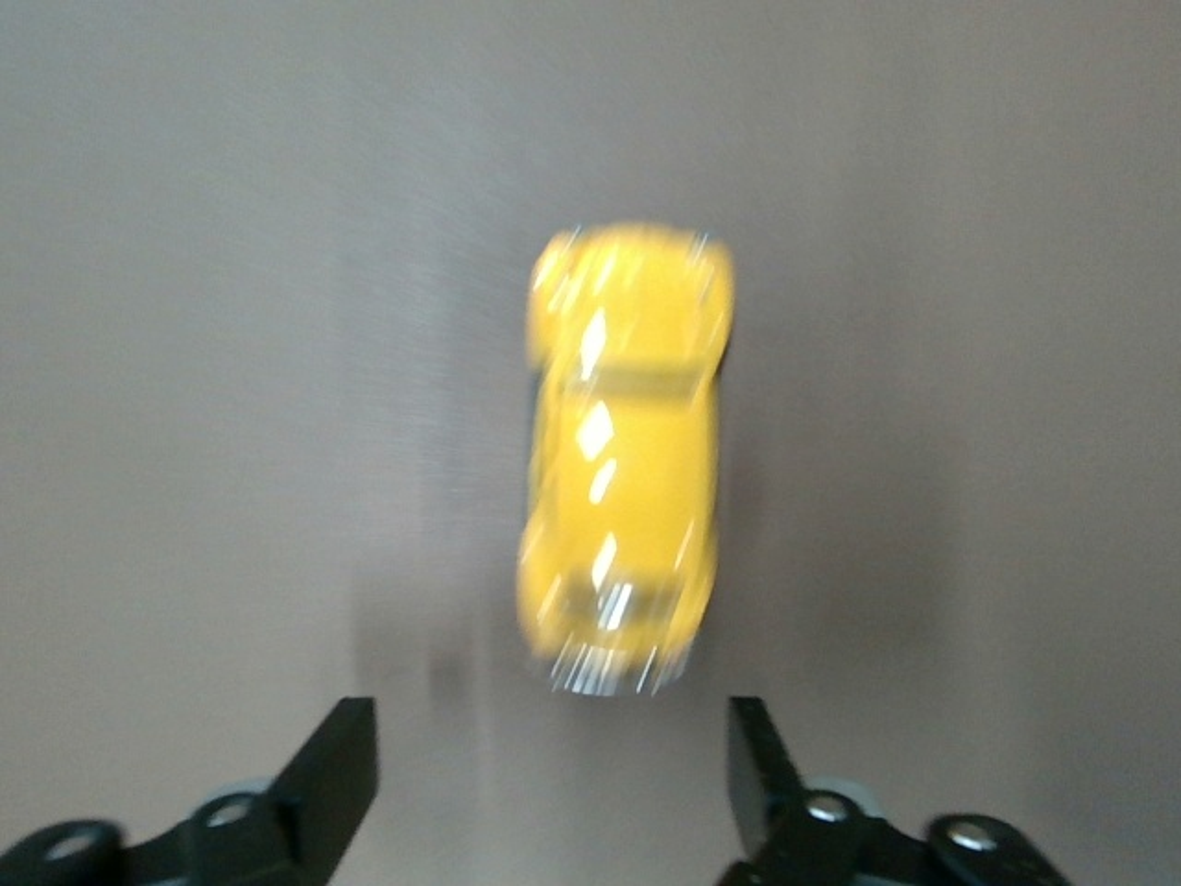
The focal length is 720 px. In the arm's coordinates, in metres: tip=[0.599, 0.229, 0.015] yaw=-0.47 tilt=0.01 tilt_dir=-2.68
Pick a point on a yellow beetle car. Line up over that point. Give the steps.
Yellow beetle car: pixel (630, 299)
Spot straight below the gripper: (556, 689)
Gap right in the picture ~ 0.018 m
Gap up in the picture ~ 0.092 m
Picture right, in the arm's axes = (cos(yaw), sin(yaw)) = (cos(-0.47), sin(-0.47)) = (0.892, -0.453)
Picture up, in the arm's axes = (-sin(yaw), cos(yaw)) = (0.453, 0.892)
Move = gap right * picture right + gap up * picture up = 0.018 * (0.892, -0.453) + 0.092 * (0.453, 0.892) = (0.058, 0.074) m
Target = tip + move = (0.599, 0.229) + (0.058, 0.074) = (0.657, 0.303) m
Length of the move = sqrt(0.058**2 + 0.074**2) = 0.094 m
Lined up to begin with (within 0.02 m)? 0.094 >= 0.02, so no
